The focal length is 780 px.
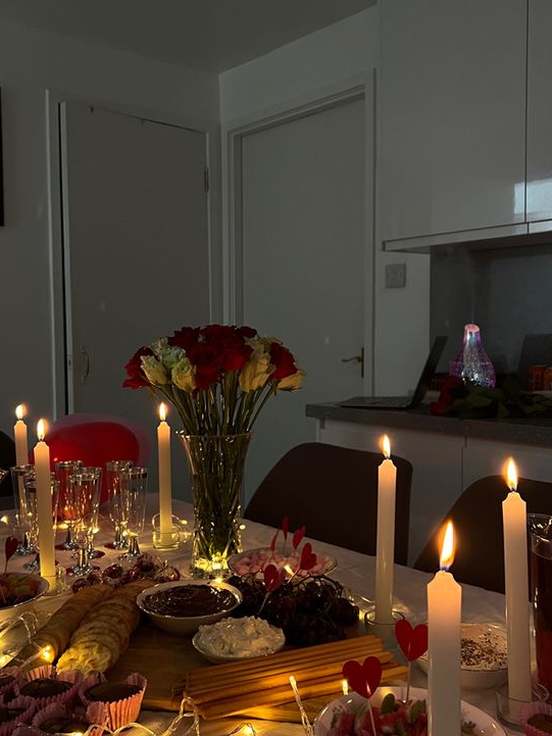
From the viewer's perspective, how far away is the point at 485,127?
2.49 meters

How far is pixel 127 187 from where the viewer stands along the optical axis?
11.9ft

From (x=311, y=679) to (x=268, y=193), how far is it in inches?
129

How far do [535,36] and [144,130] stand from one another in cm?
193

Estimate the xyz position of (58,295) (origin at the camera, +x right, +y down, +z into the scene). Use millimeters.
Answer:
(-960, -320, 3414)

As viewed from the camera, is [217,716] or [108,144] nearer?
[217,716]

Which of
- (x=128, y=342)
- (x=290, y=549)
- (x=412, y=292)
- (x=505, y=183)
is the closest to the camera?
(x=290, y=549)

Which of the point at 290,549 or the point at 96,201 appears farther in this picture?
the point at 96,201

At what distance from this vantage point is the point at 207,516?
1.17 metres

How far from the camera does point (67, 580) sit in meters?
1.13

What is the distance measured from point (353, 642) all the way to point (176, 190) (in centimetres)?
326

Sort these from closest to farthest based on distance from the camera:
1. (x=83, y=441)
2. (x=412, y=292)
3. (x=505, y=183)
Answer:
1. (x=83, y=441)
2. (x=505, y=183)
3. (x=412, y=292)

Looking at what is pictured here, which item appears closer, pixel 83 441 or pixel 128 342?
pixel 83 441

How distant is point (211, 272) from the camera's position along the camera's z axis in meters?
3.97

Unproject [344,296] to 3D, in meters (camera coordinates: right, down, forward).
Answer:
(0.30, -0.32, 3.50)

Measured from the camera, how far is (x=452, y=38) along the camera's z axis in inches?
101

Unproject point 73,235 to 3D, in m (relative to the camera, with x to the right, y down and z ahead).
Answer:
(-0.90, -0.59, 3.45)

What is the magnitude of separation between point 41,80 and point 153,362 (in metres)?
2.67

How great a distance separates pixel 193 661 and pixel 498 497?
0.74 meters

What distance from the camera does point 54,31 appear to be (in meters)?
3.36

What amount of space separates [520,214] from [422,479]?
0.86 metres

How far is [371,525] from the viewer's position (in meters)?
1.57

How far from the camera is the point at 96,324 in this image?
11.6 feet
